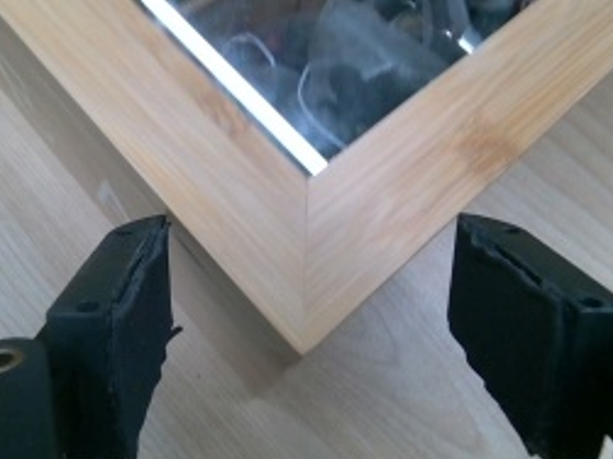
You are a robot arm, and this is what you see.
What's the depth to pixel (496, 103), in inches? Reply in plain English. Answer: From where the picture was taken, pixel (496, 103) is about 4.4 in away.
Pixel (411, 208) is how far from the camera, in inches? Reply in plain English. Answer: The photo places pixel (411, 208) at a depth of 4.0 in.
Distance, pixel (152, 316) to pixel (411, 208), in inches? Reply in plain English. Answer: A straight line from pixel (152, 316) to pixel (411, 208) would be 2.0 in long.
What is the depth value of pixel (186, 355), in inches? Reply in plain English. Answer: Pixel (186, 355) lies at roughly 6.6 in from the camera.
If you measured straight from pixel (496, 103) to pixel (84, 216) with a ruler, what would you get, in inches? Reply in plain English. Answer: The actual distance between pixel (496, 103) and pixel (84, 216) is close to 5.3 in.
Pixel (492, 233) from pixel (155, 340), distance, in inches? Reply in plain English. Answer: Between pixel (492, 233) and pixel (155, 340), the distance is 2.3 in.
